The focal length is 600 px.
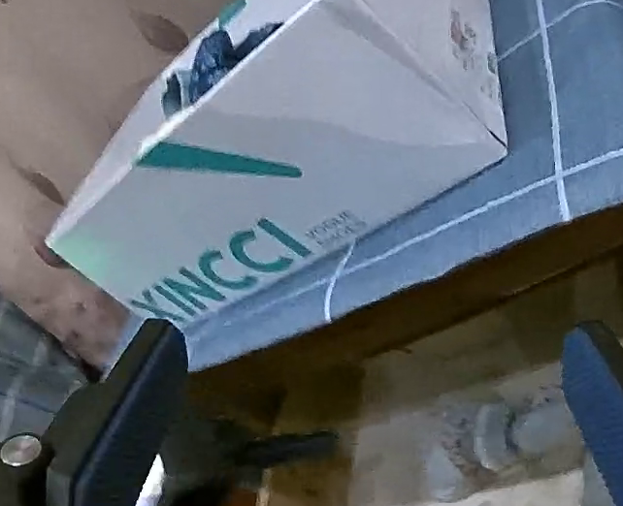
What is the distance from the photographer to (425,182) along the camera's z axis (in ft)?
0.923

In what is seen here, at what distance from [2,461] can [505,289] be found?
29.2cm

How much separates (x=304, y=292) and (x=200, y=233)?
0.069 metres

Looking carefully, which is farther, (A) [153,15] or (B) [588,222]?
(A) [153,15]

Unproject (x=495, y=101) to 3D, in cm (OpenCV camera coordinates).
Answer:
(9.1, -7.5, 28.1)

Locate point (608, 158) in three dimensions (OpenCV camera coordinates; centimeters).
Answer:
(11.4, -3.4, 20.8)

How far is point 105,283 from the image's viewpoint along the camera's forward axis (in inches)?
16.15

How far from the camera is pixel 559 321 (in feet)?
1.498

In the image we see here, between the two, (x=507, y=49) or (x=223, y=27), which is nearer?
(x=507, y=49)

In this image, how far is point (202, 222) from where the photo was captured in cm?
33.3

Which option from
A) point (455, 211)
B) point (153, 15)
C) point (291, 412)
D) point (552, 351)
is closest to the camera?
point (455, 211)

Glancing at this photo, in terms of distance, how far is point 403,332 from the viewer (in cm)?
36.5

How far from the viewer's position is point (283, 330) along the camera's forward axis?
1.037ft

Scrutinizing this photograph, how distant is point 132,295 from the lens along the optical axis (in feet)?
1.351

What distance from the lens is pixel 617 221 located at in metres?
0.273

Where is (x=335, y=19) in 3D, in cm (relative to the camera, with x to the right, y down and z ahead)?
(0.9, -9.4, 23.0)

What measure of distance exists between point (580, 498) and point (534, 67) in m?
0.284

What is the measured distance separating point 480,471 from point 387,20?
35.1 cm

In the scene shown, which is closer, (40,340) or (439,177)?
(439,177)

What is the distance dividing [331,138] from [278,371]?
22.5 centimetres

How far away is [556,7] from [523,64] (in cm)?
4.8

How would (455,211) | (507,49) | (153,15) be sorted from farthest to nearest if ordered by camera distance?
(153,15), (507,49), (455,211)

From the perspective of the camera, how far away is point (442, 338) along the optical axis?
55.1 centimetres
